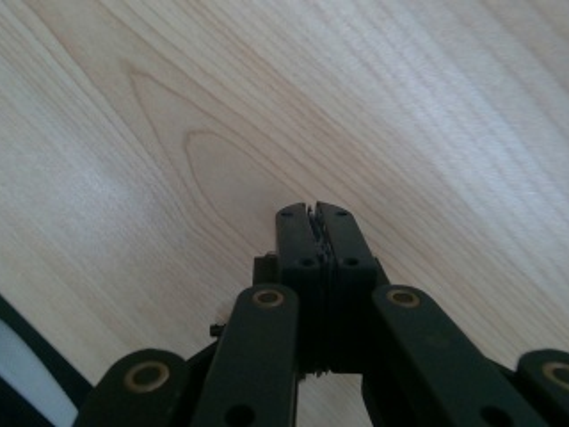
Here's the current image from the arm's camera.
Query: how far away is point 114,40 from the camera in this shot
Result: 0.13m
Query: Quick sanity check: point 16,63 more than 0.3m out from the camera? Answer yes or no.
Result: No
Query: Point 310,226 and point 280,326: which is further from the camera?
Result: Point 310,226
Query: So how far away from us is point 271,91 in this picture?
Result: 0.13m
